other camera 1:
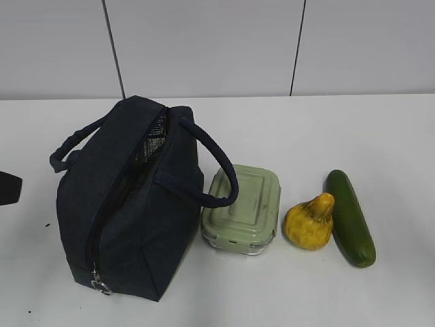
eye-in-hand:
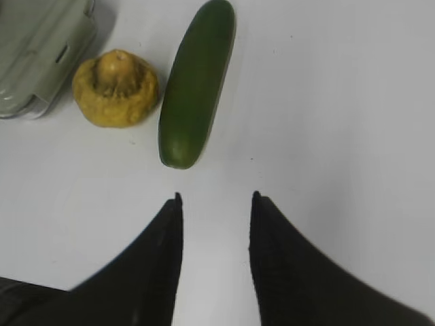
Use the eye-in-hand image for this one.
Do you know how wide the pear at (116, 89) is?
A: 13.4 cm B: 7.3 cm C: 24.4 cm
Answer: B
